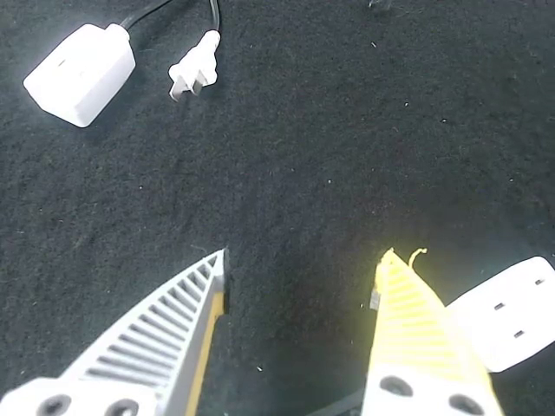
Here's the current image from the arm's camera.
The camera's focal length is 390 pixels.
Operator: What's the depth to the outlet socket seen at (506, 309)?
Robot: Approximately 15.7 cm.
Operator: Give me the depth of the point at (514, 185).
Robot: 20.5 cm, roughly.
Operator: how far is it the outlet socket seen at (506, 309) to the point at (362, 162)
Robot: That's roughly 9.2 cm.
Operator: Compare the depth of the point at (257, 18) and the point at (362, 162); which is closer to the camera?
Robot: Looks like the point at (362, 162).
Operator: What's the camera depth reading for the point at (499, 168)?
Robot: I'd say 20.9 cm.
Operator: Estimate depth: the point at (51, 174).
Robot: It's roughly 19.1 cm from the lens.
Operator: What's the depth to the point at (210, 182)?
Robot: Approximately 19.4 cm.
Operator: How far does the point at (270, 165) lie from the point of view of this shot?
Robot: Close to 20.1 cm.
